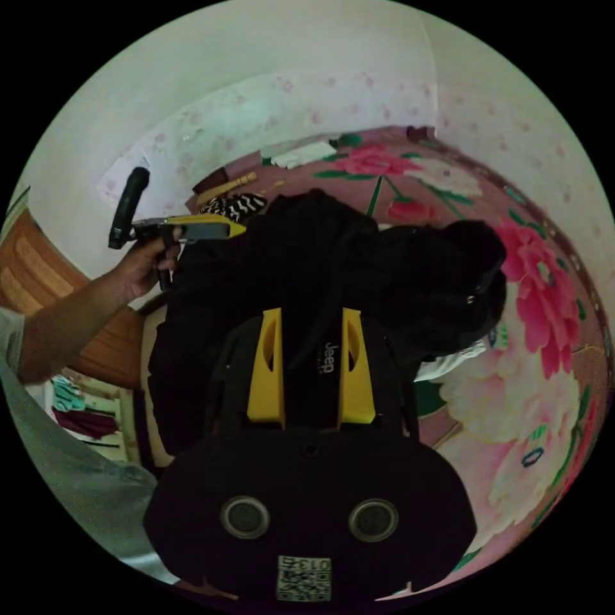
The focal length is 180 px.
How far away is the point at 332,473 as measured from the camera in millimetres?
39

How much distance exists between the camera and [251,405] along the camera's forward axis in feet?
0.21

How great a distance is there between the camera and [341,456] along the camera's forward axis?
4.3 cm

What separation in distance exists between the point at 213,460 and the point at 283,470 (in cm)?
2.3

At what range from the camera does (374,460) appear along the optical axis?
1.63 inches

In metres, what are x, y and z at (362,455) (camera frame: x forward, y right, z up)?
(0.043, 0.016, -0.043)

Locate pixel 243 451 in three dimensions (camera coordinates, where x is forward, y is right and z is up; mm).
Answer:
(44, -20, -43)

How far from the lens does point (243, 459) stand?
42 millimetres

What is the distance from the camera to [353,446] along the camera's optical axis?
0.05m

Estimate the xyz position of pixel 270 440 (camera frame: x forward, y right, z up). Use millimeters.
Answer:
(48, -12, -40)

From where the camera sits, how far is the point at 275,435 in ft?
0.16

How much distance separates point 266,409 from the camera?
0.207ft

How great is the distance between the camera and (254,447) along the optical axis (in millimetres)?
46
